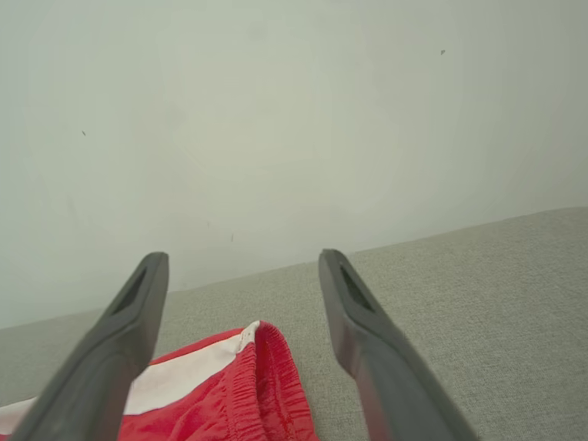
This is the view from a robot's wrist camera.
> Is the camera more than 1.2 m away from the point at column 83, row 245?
No.
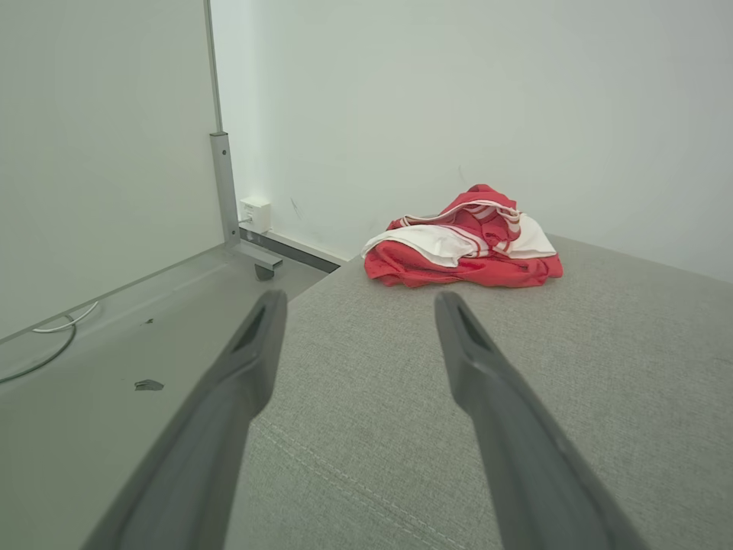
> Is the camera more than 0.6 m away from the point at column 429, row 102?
Yes.
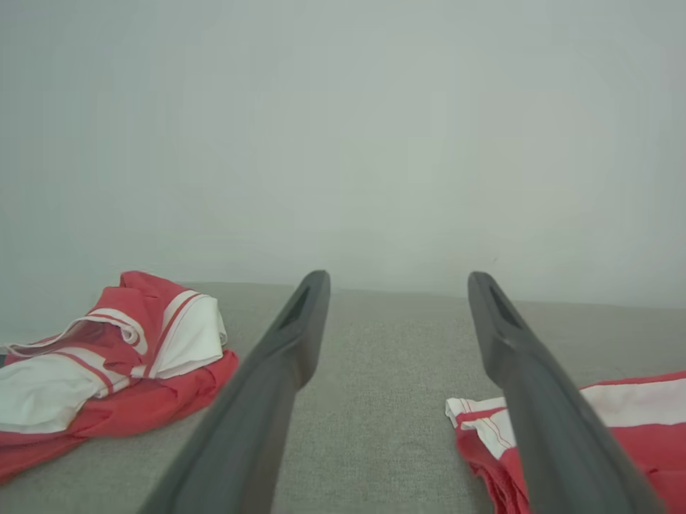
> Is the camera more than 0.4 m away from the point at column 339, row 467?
No.
